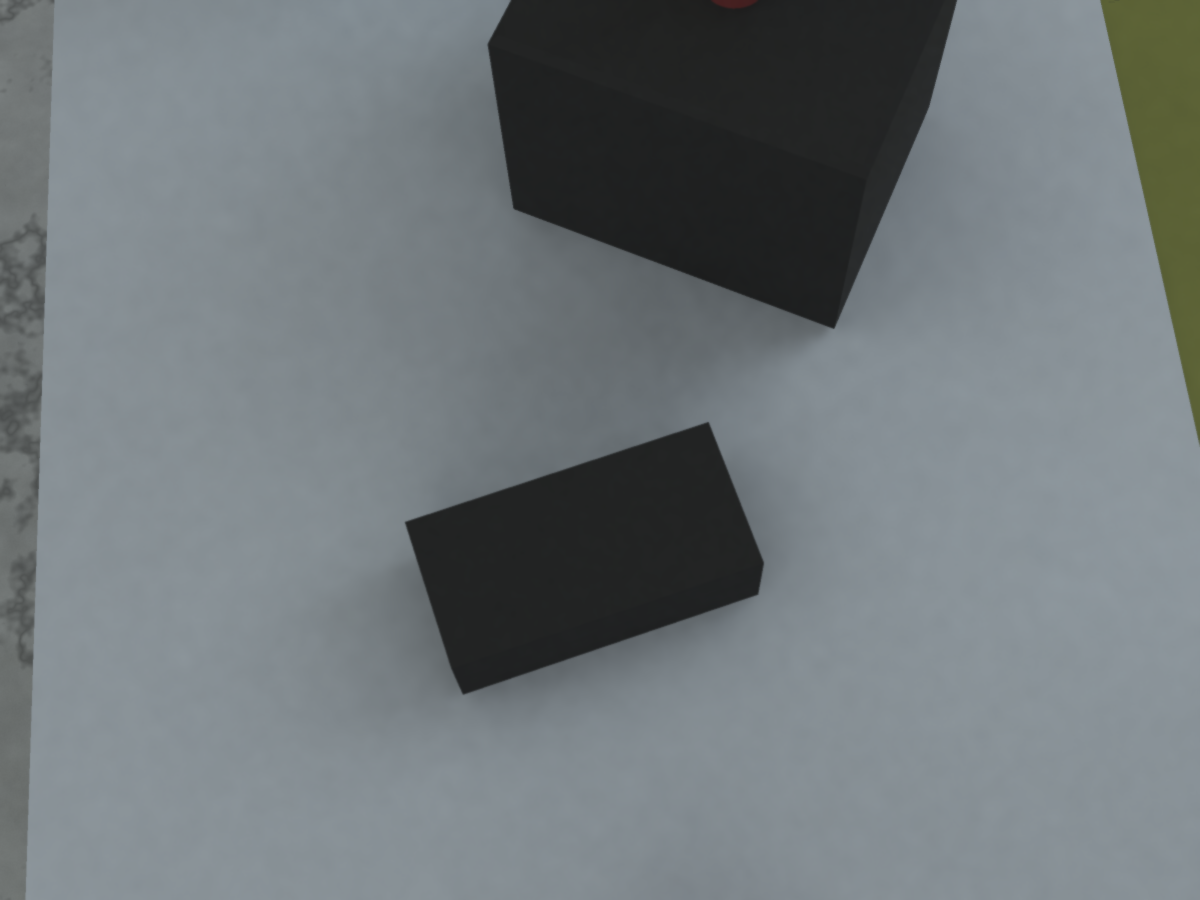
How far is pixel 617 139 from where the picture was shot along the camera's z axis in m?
0.424

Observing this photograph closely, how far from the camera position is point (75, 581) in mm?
450

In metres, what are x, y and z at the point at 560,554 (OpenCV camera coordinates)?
(-0.009, 0.025, 0.421)

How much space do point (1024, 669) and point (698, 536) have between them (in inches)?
3.47

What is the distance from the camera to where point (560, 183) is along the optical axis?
0.457m

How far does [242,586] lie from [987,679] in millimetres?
187

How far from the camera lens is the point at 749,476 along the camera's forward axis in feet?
1.491

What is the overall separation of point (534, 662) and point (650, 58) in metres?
0.146

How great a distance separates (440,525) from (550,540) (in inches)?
1.05

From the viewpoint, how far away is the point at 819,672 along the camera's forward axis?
17.14 inches

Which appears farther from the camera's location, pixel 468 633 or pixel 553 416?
pixel 553 416

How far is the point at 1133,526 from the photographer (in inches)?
17.57

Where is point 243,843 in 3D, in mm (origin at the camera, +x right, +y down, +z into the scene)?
(-86, 94, 425)

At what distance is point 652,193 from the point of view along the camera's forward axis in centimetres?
44.1

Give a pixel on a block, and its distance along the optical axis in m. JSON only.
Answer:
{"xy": [586, 557], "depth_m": 0.420}

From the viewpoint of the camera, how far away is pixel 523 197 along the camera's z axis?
1.553 ft

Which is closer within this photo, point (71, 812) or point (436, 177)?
point (71, 812)
